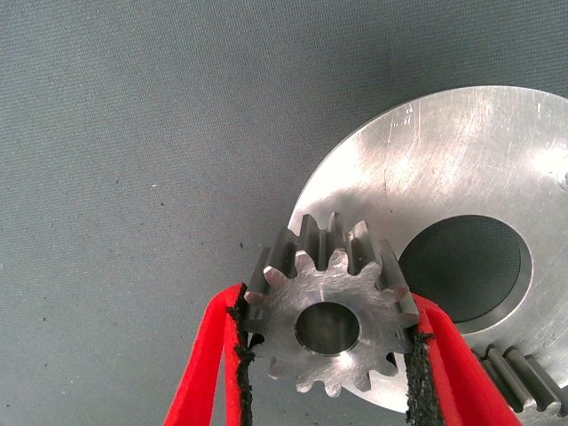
the planetary gear @ <330, 321> or point <538, 335> farther away: Point <538, 335>
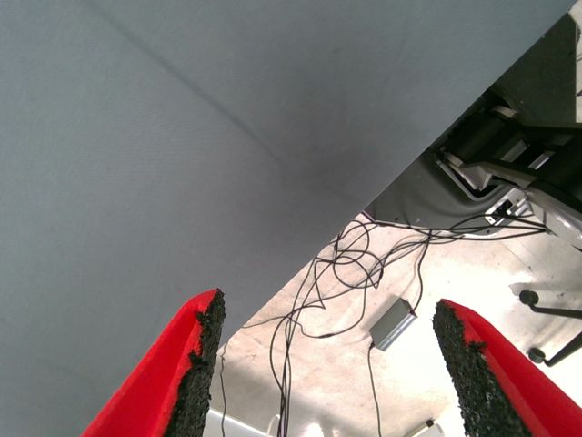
the small grey box @ <394, 325> or point <386, 413> farther away: Point <386, 413>
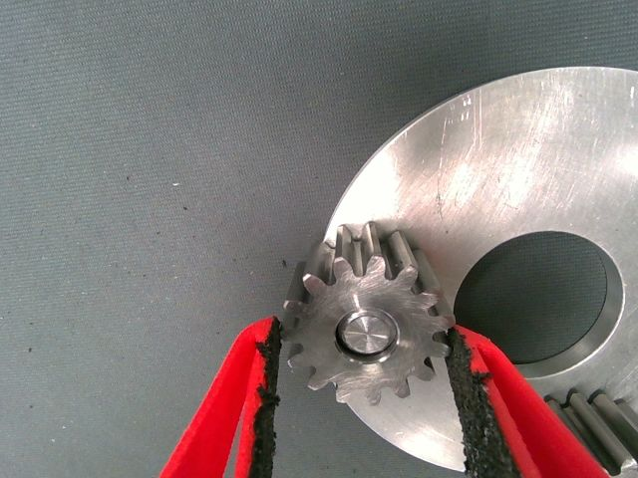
point <182, 458> or the disc @ <518, 159> farther away: The disc @ <518, 159>
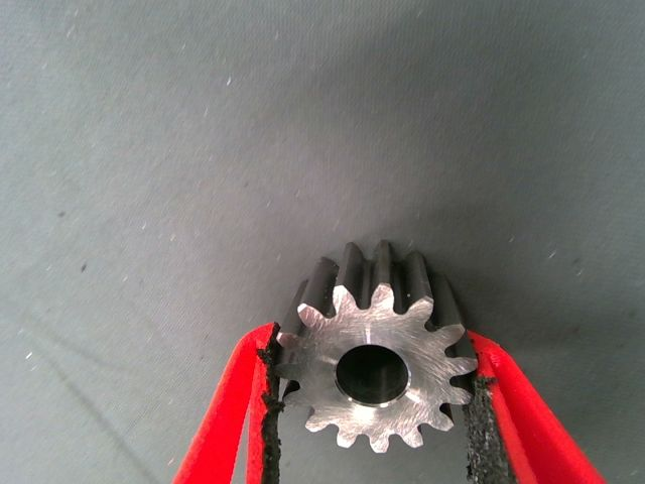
point <170, 292> or point <520, 19> farther away: Point <170, 292>
